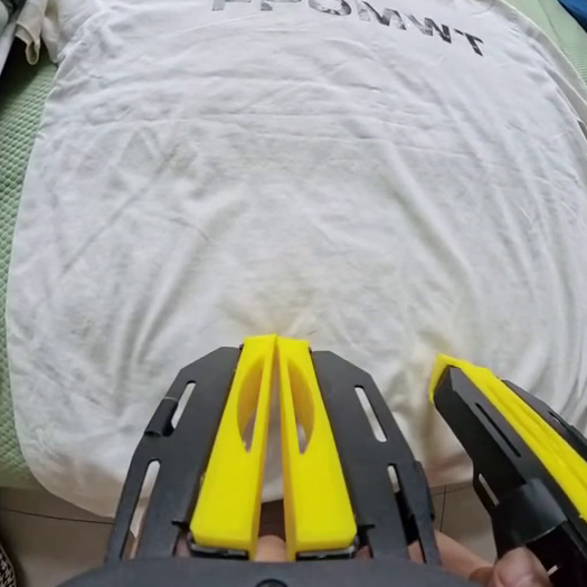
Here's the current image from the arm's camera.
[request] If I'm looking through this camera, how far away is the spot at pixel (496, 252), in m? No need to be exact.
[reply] 0.22 metres.
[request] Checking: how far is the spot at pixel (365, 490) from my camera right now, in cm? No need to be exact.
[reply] 6 centimetres.
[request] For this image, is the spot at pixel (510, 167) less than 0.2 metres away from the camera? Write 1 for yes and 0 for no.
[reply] 0
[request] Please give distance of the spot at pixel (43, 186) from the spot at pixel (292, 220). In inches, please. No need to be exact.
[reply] 7 inches.
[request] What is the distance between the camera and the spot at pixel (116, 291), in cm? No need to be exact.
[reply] 18 centimetres.
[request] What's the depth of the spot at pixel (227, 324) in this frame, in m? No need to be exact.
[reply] 0.18 metres.
